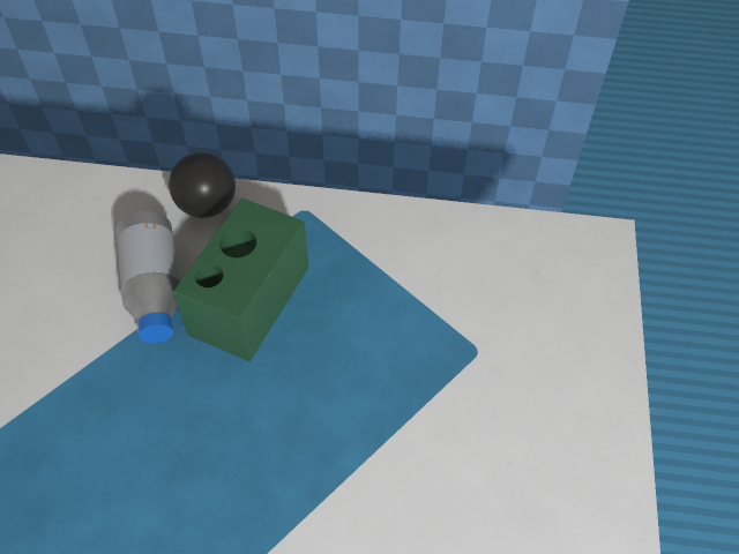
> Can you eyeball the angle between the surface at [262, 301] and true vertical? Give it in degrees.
approximately 0°
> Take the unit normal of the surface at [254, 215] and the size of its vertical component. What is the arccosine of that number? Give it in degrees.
approximately 0°
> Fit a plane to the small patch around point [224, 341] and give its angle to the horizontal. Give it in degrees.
approximately 90°
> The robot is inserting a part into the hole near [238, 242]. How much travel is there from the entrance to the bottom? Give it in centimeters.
approximately 2.4 cm
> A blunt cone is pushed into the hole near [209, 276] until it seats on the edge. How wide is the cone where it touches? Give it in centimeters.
approximately 2.5 cm
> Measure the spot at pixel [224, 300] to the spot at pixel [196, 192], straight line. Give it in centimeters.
approximately 14.9 cm
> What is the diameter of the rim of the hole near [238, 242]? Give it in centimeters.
approximately 3.3 cm
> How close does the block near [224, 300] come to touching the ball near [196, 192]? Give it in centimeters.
approximately 3.8 cm
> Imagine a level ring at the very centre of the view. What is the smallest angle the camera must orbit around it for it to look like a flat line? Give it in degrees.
approximately 55°
